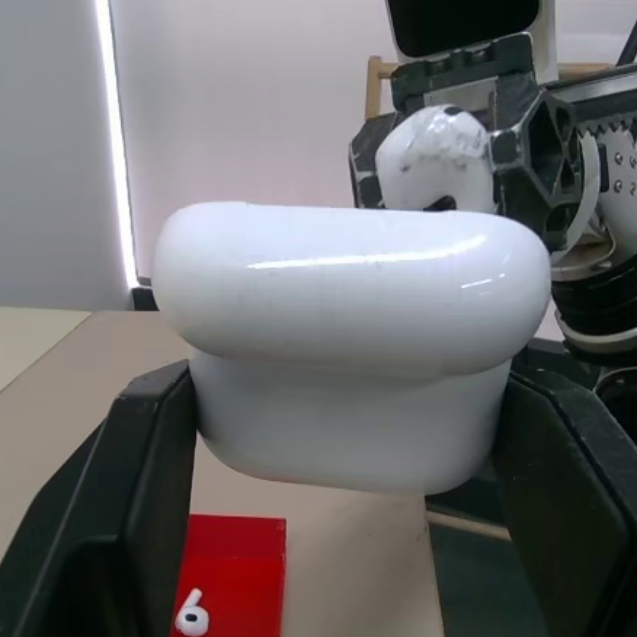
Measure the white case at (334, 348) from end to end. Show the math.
Actual span ~ 4.4 cm
Edge pixels: (187, 342), (512, 356)
Span in the image = sqrt((512 - 187)**2 + (356 - 342)**2) = 325 px
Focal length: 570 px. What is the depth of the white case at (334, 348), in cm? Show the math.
Depth = focal length * actual span / span in the image = 570 * 4.4 / 325 = 7.7 cm
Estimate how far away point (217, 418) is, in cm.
9.7
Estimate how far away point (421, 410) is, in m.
0.085
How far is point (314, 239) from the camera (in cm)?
7.5
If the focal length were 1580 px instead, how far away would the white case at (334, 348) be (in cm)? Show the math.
Depth = focal length * actual span / span in the image = 1580 * 4.4 / 325 = 21.4 cm
